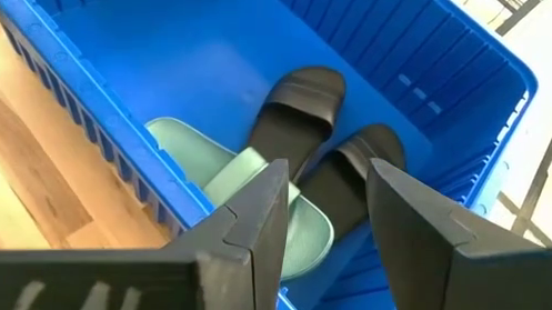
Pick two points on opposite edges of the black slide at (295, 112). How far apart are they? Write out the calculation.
Real span ≈ 10.0 cm
Endpoints: (270, 93), (328, 137)
Span in the image = sqrt((328 - 270)^2 + (137 - 93)^2) = 73 px
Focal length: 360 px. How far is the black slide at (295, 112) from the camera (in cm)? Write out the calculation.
Depth = focal length * real span / span in the image = 360 * 10.0 / 73 = 49.3 cm
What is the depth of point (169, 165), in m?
0.250
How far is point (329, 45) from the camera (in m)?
0.649
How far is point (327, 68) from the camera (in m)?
0.567
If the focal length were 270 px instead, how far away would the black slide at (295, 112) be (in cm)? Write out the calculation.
Depth = focal length * real span / span in the image = 270 * 10.0 / 73 = 37.0 cm
